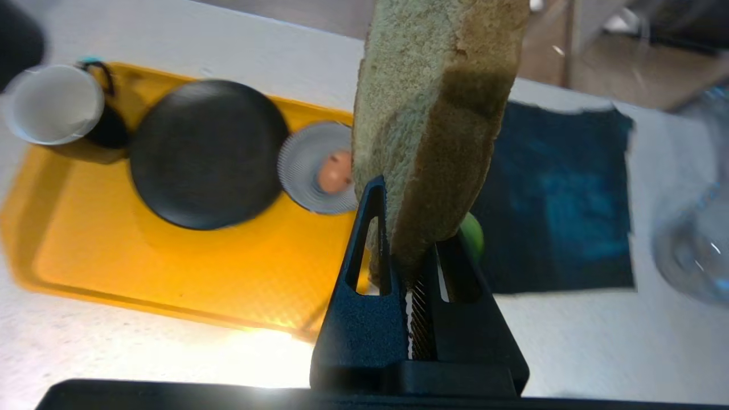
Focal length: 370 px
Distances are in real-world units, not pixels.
### Length of the straight line joining the spot at pixel (x=233, y=154) and the spot at pixel (x=289, y=380)? Use a full sentence.
As the crow flies, the spot at pixel (x=233, y=154) to the spot at pixel (x=289, y=380) is 273 millimetres.

### Estimate depth: the spot at pixel (x=81, y=76). Use a full sentence.
The distance from the camera to the spot at pixel (x=81, y=76) is 374 millimetres.

### Please report the distance between the lens and the spot at pixel (x=131, y=53). Tell me briefly.
The depth of the spot at pixel (x=131, y=53) is 461 millimetres.

### Depth estimate for the spot at pixel (x=612, y=353), please. Use a full sentence.
In camera coordinates, the spot at pixel (x=612, y=353) has a depth of 456 millimetres.

### Along the viewing direction, how far away is the spot at pixel (x=289, y=380)? Use a full sentence.
The spot at pixel (x=289, y=380) lies at roughly 419 millimetres from the camera.

### Let me check the distance from the spot at pixel (x=178, y=109) to the spot at pixel (x=81, y=76). Use a full sentence.
The vector from the spot at pixel (x=178, y=109) to the spot at pixel (x=81, y=76) has a length of 97 millimetres.

### Find the depth of the spot at pixel (x=233, y=154). Use a full sentence.
In this image, the depth of the spot at pixel (x=233, y=154) is roughly 445 millimetres.

### depth of the spot at pixel (x=178, y=109)
Use a full sentence.
The spot at pixel (x=178, y=109) lies at roughly 445 millimetres from the camera.

